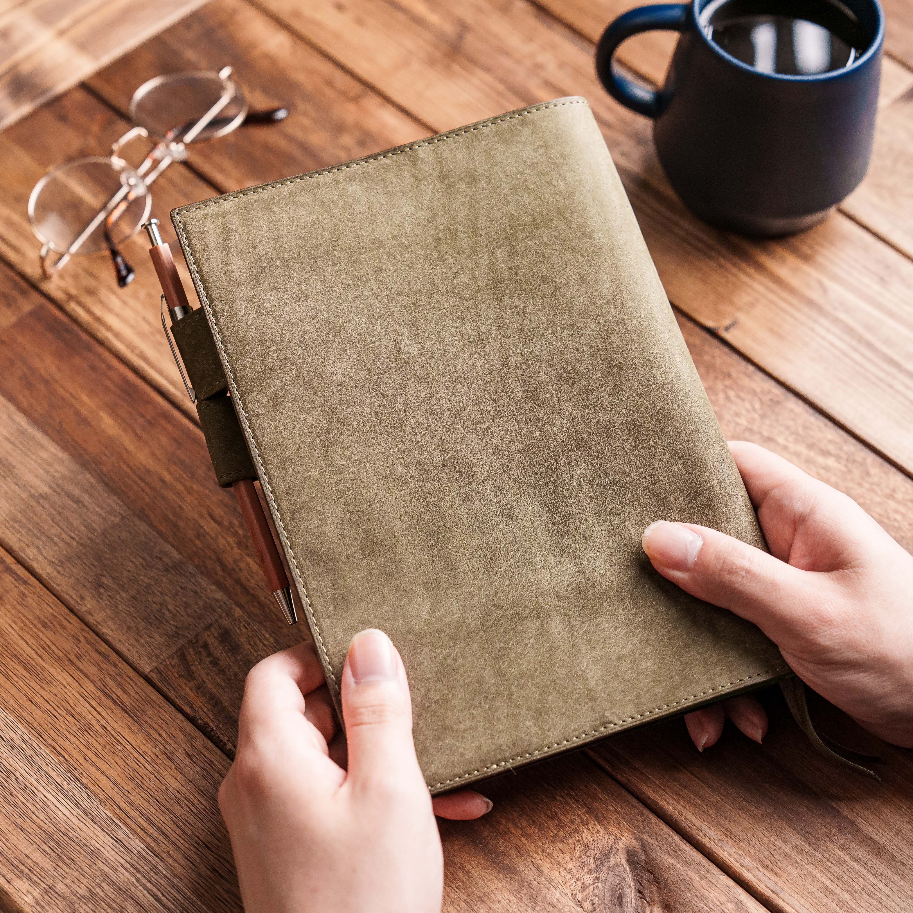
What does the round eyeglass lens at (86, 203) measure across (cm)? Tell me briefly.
The round eyeglass lens at (86, 203) measures 5.2cm across.
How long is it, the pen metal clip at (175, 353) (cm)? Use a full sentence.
In real life, the pen metal clip at (175, 353) is about 4.0cm long.
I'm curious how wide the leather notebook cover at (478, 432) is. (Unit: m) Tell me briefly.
Edge to edge, the leather notebook cover at (478, 432) spans 0.147m.
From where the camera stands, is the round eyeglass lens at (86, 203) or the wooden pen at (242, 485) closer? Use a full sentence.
Comparing the round eyeglass lens at (86, 203) and the wooden pen at (242, 485), the smaller distance from the camera belongs to the wooden pen.
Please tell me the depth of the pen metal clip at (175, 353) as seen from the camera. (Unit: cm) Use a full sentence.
The range from the camera to the pen metal clip at (175, 353) is 47.5cm.
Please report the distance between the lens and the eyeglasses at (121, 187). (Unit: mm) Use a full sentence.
In camera coordinates, the eyeglasses at (121, 187) has a depth of 542mm.
